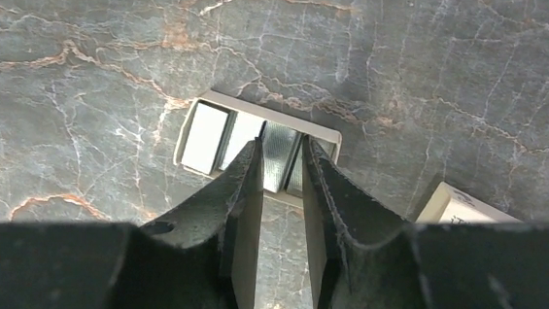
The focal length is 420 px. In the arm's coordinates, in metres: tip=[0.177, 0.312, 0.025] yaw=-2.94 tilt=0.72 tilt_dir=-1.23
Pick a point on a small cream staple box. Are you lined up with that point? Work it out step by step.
Small cream staple box: at (453, 207)
Going straight down, the gripper lands at: (286, 139)
Offset right in the picture: about 0.061 m
Offset up in the picture: about -0.021 m
Picture right, in the arm's axes = (cos(yaw), sin(yaw)) = (cos(-2.94), sin(-2.94)) = (-0.980, -0.200)
Picture up, in the arm's axes = (-sin(yaw), cos(yaw)) = (0.200, -0.980)
Move = offset right * picture right + offset up * picture up = 0.061 * (-0.980, -0.200) + (-0.021) * (0.200, -0.980) = (-0.064, 0.008) m
New position = tip + move = (0.177, 0.312) + (-0.064, 0.008) = (0.113, 0.320) m
Distance to move = sqrt((-0.064)^2 + 0.008^2) = 0.064 m
Lined up (within 0.02 m)? 0.064 >= 0.02, so no
